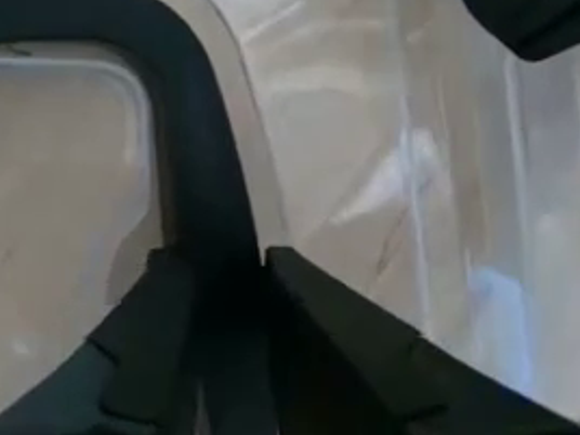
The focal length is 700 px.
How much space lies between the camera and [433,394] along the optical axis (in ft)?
0.22

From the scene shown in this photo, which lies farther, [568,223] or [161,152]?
[568,223]

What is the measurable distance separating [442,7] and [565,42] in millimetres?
26

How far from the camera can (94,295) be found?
0.10 meters

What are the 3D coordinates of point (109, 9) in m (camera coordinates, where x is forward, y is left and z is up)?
(0.095, 0.025, 0.029)

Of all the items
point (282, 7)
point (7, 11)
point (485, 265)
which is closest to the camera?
point (7, 11)

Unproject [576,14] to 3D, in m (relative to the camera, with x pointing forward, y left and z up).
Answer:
(0.100, -0.037, 0.027)

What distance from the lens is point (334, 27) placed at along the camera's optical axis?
4.58 inches

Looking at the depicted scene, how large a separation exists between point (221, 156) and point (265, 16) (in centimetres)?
2.5

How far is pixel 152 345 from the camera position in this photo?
2.87 inches

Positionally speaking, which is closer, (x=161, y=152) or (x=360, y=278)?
(x=161, y=152)

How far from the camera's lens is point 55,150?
98mm

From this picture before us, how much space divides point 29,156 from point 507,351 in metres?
0.09

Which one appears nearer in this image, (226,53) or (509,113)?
(226,53)

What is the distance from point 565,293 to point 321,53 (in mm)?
65

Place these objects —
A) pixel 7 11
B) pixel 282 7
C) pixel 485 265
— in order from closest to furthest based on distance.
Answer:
pixel 7 11
pixel 282 7
pixel 485 265

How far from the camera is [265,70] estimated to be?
11.2 cm

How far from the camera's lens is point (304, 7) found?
0.11 m

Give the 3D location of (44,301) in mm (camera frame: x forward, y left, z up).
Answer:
(102, 37, -13)

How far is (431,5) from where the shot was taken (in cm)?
12.3

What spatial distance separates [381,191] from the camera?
123mm

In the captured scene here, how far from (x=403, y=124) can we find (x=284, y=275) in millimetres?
42
